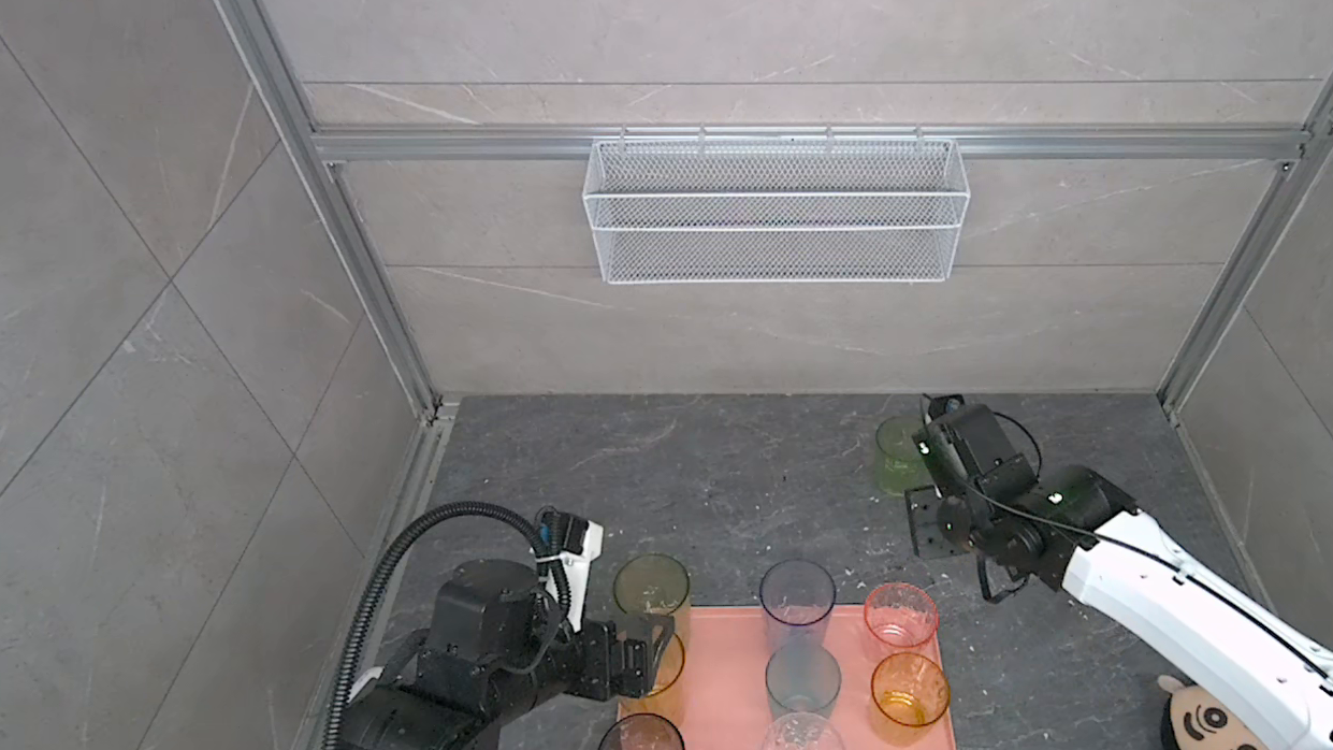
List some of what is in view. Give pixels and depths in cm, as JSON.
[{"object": "teal dimpled glass", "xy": [802, 678], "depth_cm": 88.4}, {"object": "tall green glass", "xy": [660, 582], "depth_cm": 88.3}, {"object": "tall blue glass", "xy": [798, 594], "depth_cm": 88.0}, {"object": "white wire basket", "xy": [735, 226], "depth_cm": 95.7}]
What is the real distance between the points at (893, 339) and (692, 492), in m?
0.386
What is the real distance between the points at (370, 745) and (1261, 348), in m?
1.144
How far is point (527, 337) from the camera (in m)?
1.186
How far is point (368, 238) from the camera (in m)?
1.057
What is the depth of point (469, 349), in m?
1.210
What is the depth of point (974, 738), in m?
0.888
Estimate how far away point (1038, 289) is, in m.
1.107
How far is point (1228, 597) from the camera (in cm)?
49.2
